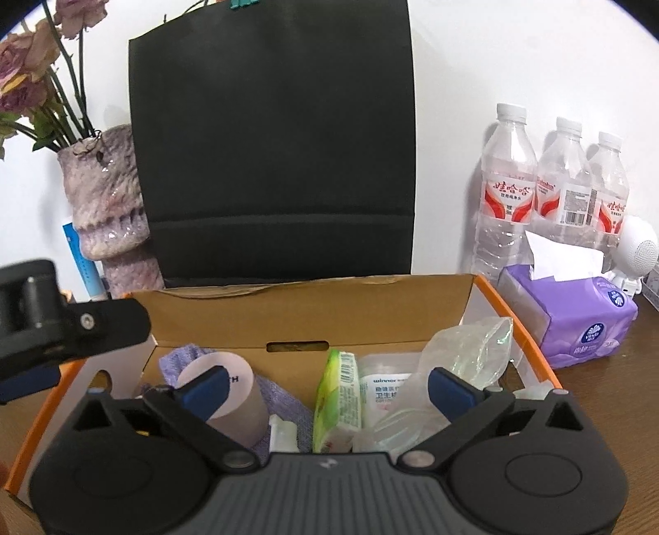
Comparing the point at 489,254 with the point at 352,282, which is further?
the point at 489,254

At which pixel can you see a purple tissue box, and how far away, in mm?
(577,317), 197 mm

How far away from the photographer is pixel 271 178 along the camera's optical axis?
0.224 metres

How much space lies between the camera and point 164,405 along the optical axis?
0.073m

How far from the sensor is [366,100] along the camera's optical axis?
0.593 ft

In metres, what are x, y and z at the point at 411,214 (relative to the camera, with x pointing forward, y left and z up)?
(0.222, -0.062, 0.063)

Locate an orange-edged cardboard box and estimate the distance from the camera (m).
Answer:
(312, 312), 0.265 m

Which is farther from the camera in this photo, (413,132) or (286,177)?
(286,177)

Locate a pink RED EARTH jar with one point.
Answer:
[234,403]

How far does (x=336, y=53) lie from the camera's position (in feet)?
0.539

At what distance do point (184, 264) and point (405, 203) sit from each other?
0.216 m

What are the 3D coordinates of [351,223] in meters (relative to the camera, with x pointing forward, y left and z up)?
(0.233, -0.017, 0.058)

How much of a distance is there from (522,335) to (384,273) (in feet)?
0.402

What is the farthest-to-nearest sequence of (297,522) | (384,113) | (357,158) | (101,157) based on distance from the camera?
(101,157)
(357,158)
(384,113)
(297,522)

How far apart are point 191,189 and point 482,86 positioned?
0.317 m

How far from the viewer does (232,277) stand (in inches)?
11.01

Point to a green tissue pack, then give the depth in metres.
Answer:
[339, 399], 0.170 metres

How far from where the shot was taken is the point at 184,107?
199mm

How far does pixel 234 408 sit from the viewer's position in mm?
170

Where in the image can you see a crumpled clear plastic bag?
[465, 350]

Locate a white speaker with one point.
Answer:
(638,251)

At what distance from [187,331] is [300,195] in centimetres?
17.3

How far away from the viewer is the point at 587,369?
219mm
